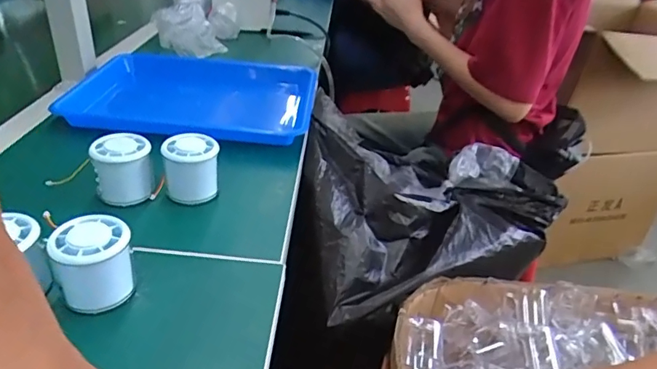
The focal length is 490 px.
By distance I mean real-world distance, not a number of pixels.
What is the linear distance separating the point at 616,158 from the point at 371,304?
114.9 cm

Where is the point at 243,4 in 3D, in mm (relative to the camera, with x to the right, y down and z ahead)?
(-187, -395, 1084)

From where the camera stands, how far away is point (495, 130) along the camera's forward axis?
1.022 metres

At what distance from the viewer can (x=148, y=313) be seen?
0.404 meters

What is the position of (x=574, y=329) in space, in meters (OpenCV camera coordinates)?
(0.346, 0.205, 0.695)

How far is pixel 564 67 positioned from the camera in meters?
0.962

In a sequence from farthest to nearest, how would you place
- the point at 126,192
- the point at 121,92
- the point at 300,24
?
the point at 300,24
the point at 121,92
the point at 126,192

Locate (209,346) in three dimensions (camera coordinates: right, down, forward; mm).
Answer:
(-96, 131, 398)

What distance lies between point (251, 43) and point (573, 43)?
644 millimetres

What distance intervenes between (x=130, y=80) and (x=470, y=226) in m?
0.618

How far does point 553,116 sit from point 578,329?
471mm

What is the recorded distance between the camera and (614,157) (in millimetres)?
1481

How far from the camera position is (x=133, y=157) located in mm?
484

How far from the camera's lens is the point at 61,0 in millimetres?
703

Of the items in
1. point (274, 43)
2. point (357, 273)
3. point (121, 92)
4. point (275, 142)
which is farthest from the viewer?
point (274, 43)

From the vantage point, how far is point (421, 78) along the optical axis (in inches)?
68.34

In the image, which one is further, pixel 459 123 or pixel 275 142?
pixel 459 123

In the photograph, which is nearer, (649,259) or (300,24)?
(300,24)

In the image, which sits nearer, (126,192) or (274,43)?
(126,192)

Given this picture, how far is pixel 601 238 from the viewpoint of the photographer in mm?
1686

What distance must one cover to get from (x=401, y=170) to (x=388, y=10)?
308 millimetres

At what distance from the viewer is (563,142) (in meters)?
1.052

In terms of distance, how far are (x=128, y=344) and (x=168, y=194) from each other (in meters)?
0.177
